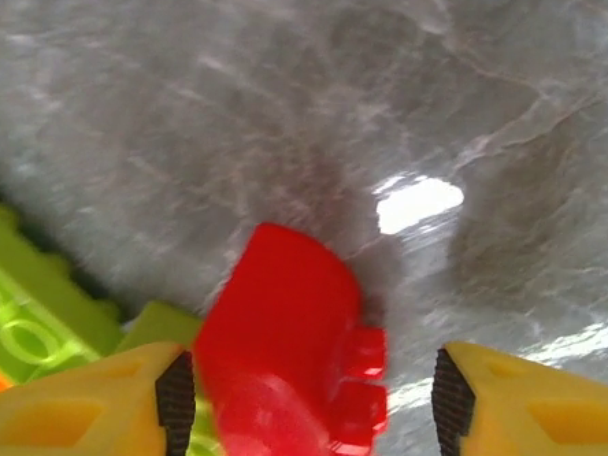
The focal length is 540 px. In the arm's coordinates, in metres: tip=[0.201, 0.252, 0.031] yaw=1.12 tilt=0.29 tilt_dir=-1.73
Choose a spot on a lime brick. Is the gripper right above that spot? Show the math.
Lime brick: at (158, 322)
Spot straight below the gripper: (313, 365)
Offset right in the image ≈ -0.038 m
Offset up in the image ≈ -0.009 m, ignoring height (the point only appears above the landing spot because of the viewpoint)
Image right, in the arm's axes = (cos(yaw), sin(yaw)) = (cos(1.12), sin(1.12)) = (0.436, 0.900)
Image up, in the arm's axes = (-sin(yaw), cos(yaw)) = (-0.900, 0.436)
Move = offset right * image right + offset up * image up = -0.038 * (0.436, 0.900) + (-0.009) * (-0.900, 0.436) = (-0.008, -0.038) m
Target = tip + move = (0.201, 0.252) + (-0.008, -0.038) = (0.193, 0.214) m
Length of the move = sqrt((-0.008)^2 + (-0.038)^2) = 0.039 m
Lined up (within 0.02 m)? 0.039 >= 0.02, so no
